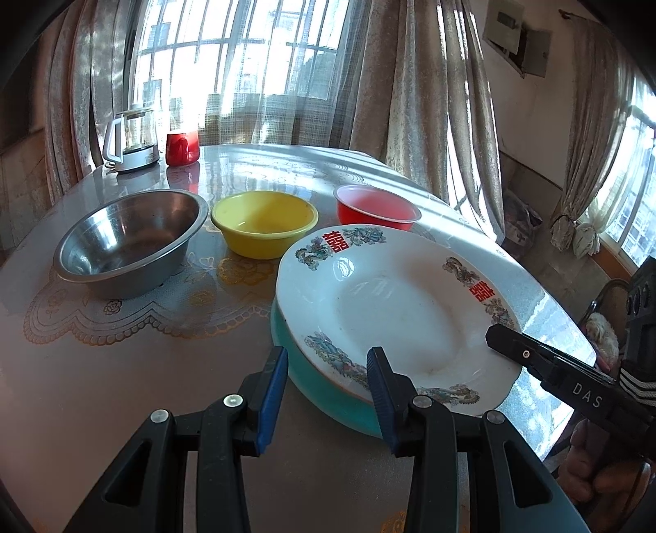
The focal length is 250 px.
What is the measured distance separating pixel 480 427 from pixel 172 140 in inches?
26.49

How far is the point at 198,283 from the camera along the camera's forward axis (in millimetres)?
216

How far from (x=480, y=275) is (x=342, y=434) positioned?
0.194 metres

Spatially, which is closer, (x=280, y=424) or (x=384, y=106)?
(x=280, y=424)

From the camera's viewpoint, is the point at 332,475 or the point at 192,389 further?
the point at 192,389

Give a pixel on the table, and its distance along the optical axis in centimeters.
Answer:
[123,369], 13.4 centimeters

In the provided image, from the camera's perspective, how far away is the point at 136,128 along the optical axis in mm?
523

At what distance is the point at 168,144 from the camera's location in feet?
1.443

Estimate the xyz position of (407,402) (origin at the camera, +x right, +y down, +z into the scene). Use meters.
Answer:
(0.028, 0.040, 0.077)

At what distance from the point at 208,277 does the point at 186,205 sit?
9.3 centimetres

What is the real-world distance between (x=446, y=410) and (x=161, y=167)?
68.7 cm

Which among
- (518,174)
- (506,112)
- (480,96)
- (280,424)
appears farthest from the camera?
(518,174)

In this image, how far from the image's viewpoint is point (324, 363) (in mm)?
120

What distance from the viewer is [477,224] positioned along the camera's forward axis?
3.828ft

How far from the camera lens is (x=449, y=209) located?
1.721ft

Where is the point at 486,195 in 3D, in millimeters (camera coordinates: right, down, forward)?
(899, -509, 1142)

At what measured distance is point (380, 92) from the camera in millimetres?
795

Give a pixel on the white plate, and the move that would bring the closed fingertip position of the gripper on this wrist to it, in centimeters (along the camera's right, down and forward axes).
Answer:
(394, 312), offset (5.6, -1.3, 7.1)

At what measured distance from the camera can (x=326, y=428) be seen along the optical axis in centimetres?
14.1

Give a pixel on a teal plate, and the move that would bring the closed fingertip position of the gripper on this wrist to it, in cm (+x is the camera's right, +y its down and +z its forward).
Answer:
[328,394], offset (0.2, 3.2, 1.5)
